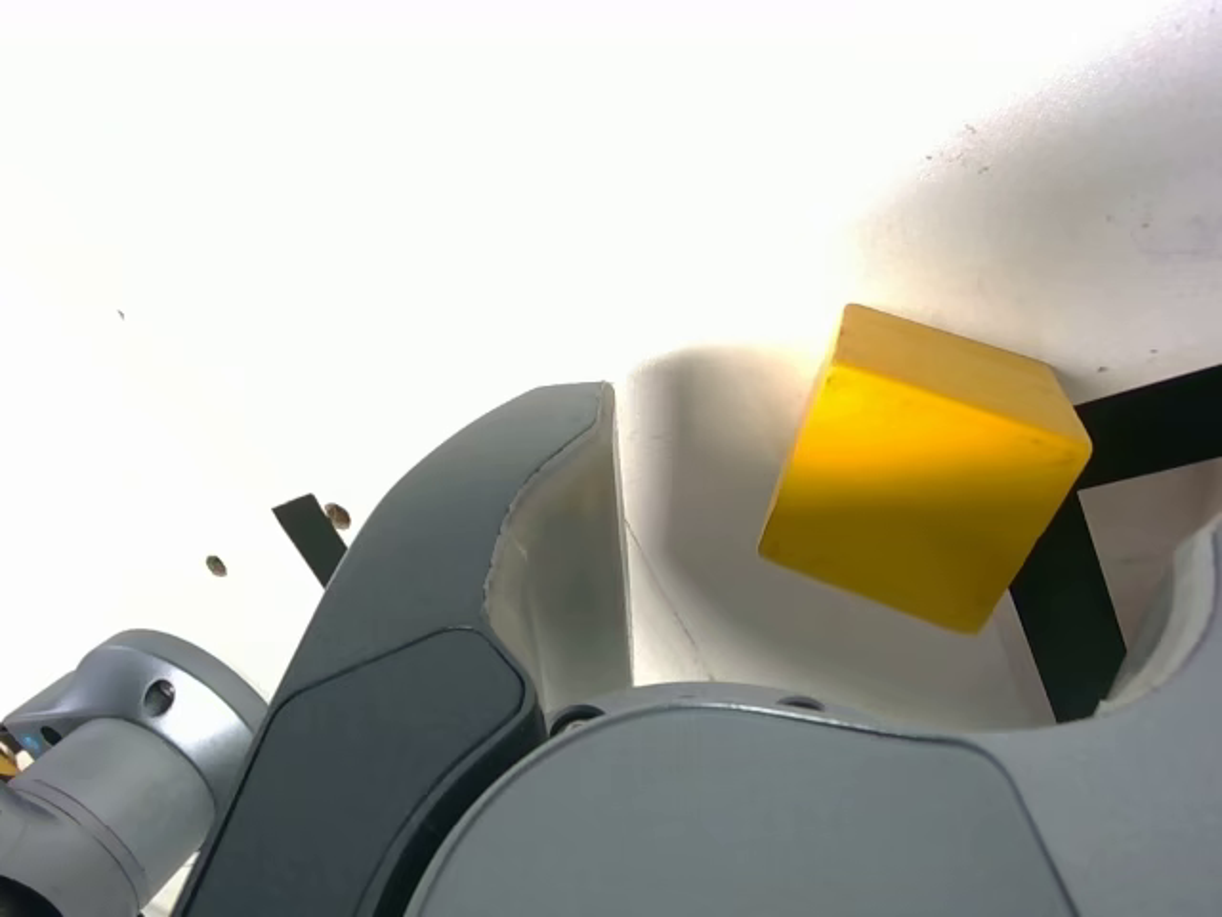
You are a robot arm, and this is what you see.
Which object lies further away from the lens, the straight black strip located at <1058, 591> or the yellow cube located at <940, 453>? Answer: straight black strip
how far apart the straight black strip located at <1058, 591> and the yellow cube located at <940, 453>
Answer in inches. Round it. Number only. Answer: 3
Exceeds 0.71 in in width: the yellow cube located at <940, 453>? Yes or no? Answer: yes
